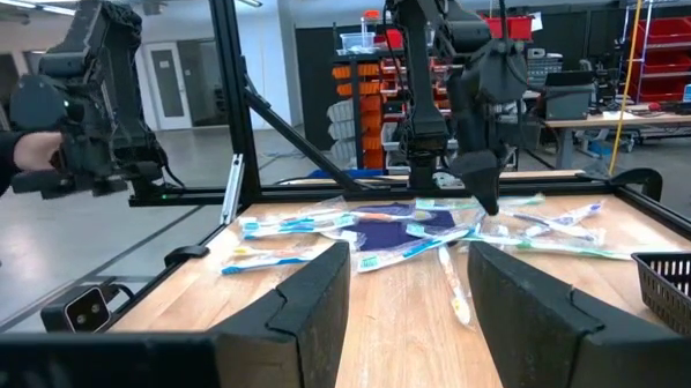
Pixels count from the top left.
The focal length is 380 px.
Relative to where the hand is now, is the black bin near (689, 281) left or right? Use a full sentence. Relative to the gripper, the black bin near (689, 281) is on the right.
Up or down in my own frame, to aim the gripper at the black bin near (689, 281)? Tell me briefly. Move the gripper down.
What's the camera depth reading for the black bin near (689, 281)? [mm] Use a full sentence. From the look of it, the black bin near (689, 281) is 384 mm from the camera.
